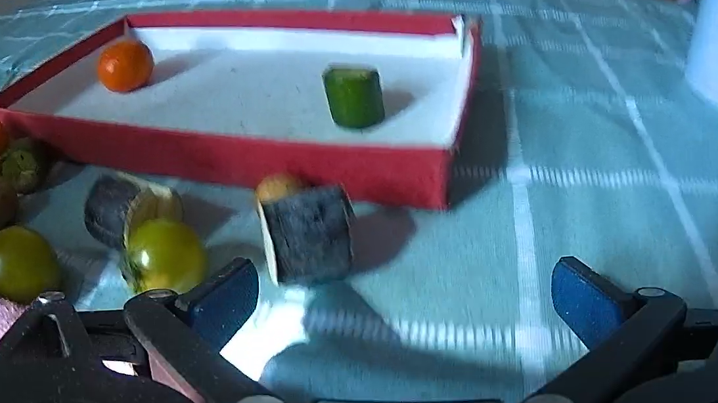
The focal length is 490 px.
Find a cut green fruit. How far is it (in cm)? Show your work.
Location: (353, 90)
Edges: (349, 67), (359, 129)
Size in the image = √((359 − 349)² + (129 − 67)²) = 63 px
Physical size ≈ 3.6 cm
Distance = focal length × physical size / size in the image = 490 × 3.6 / 63 = 28.0 cm
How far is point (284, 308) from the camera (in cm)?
17.4
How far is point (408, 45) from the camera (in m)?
0.37
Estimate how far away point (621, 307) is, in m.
0.09
